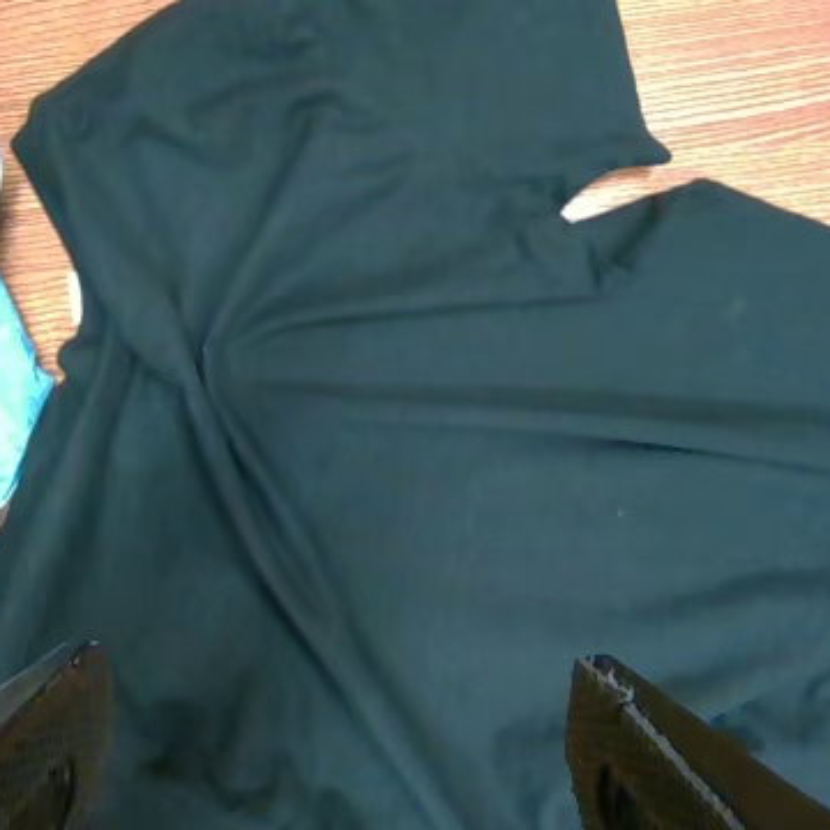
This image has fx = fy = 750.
Q: Does the fabric near (5, 381) sit on the left-hand side of the gripper in this picture?
A: Yep.
Q: Tool tip moves 0.44 m along its heading. Still short of the fabric near (5, 381) afterwards?
A: Nope.
Q: from the fingertips, is the black cloth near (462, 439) under 0.2 m away
A: Nope.
